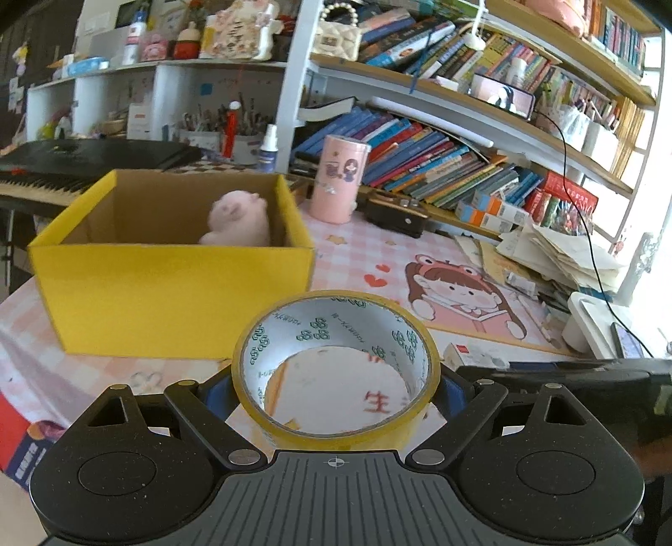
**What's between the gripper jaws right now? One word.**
Tape

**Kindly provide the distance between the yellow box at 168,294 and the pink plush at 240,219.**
11.8cm

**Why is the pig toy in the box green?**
It isn't green, the pig toy is pink.

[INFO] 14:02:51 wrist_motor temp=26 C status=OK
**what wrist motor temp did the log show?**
26 C

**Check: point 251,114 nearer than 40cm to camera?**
No

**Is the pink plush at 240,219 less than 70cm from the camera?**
Yes

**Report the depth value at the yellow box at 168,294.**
21.5cm

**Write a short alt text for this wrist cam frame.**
A gripper at a cluttered desk with an open box, a pink pig toy and shelves full of books.

